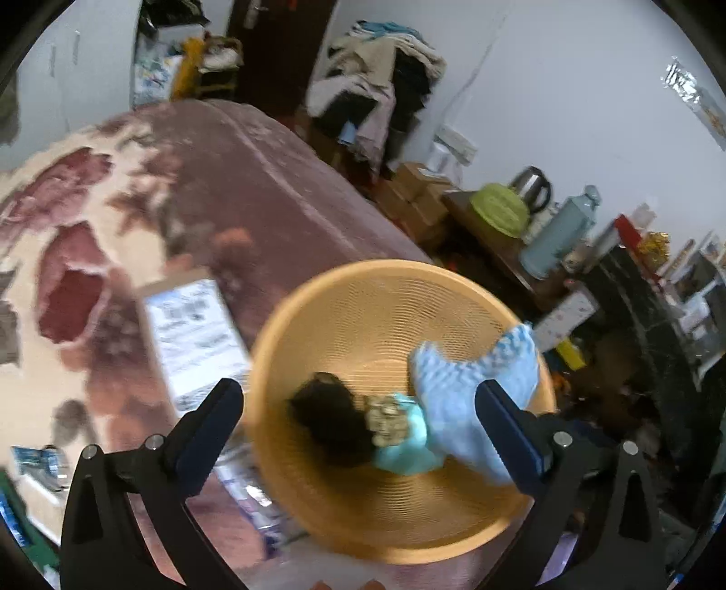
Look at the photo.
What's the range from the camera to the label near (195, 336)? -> 21.8 cm.
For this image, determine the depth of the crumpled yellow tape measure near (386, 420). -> 23.1 cm.
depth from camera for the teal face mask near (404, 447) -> 23.6 cm.
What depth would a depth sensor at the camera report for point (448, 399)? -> 23.4 cm.
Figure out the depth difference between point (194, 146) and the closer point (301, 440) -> 24.1 cm.
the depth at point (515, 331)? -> 26.4 cm.
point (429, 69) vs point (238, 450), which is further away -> Point (429, 69).
